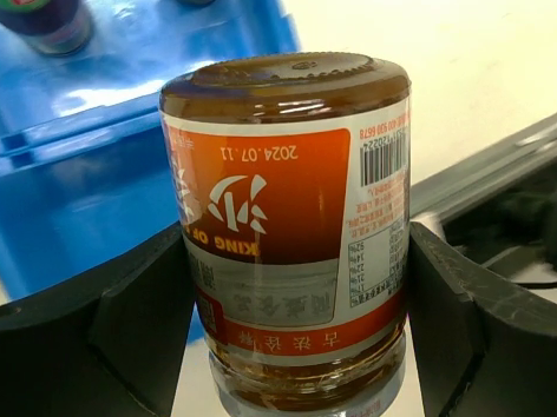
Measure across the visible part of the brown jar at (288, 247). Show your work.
Actual span ≈ 5.4 cm
Edges: (187, 247), (407, 247)
Span in pixels = 407 - 187 = 220 px
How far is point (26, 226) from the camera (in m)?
0.30
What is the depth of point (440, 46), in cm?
48.1
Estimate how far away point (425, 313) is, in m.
0.11
